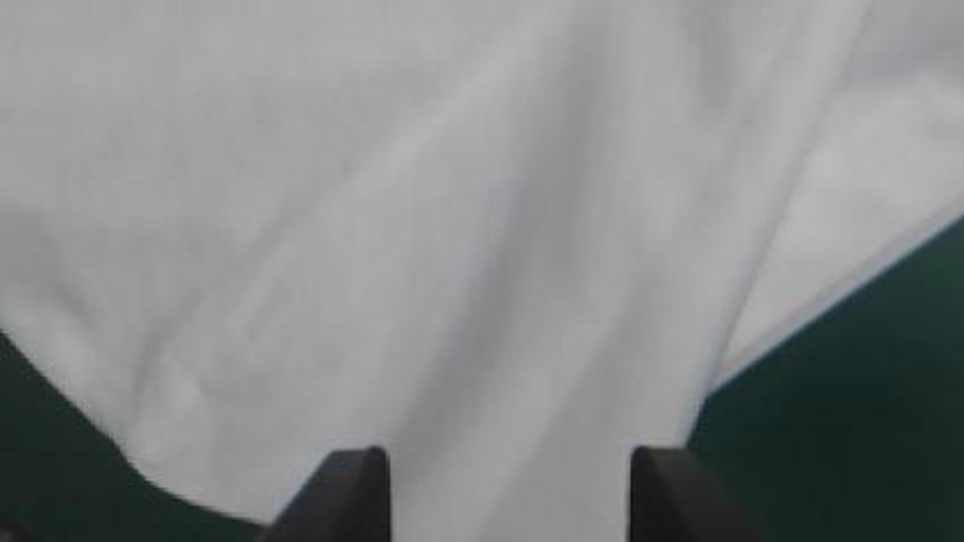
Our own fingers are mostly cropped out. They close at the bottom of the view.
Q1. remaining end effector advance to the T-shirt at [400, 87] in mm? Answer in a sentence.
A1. Moving straight along its axis, the tool tip reaches the level of the T-shirt at [400, 87] after 135mm.

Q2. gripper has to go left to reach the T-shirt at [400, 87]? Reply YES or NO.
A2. YES.

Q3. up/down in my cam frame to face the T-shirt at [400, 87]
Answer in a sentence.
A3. To aim directly at the T-shirt at [400, 87], the end effector must shift, in its own camera frame, up.

